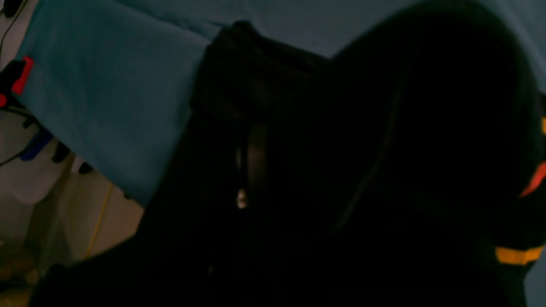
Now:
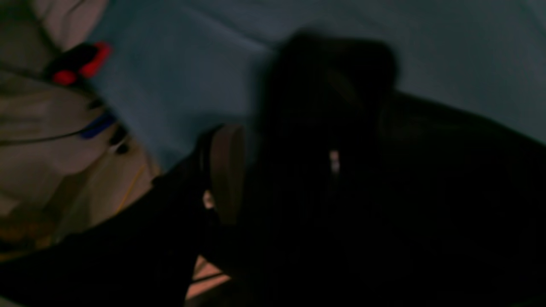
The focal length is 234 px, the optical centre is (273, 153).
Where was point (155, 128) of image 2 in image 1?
[90, 132]
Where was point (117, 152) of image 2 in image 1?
[80, 171]
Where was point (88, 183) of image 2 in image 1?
[57, 210]
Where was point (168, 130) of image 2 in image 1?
[103, 131]
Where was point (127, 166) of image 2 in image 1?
[96, 184]
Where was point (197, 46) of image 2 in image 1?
[118, 41]
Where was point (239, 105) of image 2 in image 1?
[167, 93]
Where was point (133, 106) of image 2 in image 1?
[64, 115]
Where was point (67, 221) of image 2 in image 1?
[44, 254]
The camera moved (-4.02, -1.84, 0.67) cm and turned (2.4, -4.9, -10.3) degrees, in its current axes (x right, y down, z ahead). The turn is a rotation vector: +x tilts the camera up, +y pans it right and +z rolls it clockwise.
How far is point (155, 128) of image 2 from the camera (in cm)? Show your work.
Same point in image 1: (90, 132)
Lens distortion: small
Without the rotation = (90, 132) rotated by (-2.4, 4.9, 10.3) degrees = (126, 114)
Parallax in x = 126 - 155 = -29 px
Pixels from centre = 126 - 273 = -147 px
Depth = (focal length * move right - pixels from centre * move ahead) / parallax = (234 * (-4.02) - (-147) * 0.67) / (-29) = (-940.68 - (-98.49)) / (-29) = -842.19 / (-29) = 29.0 cm
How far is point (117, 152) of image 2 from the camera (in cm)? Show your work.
Same point in image 1: (80, 171)
Lens distortion: small
Without the rotation = (80, 171) rotated by (-2.4, 4.9, 10.3) degrees = (110, 148)
Parallax in x = 110 - 117 = -7 px, too small to triangulate
Estimated depth: about 151.3 cm
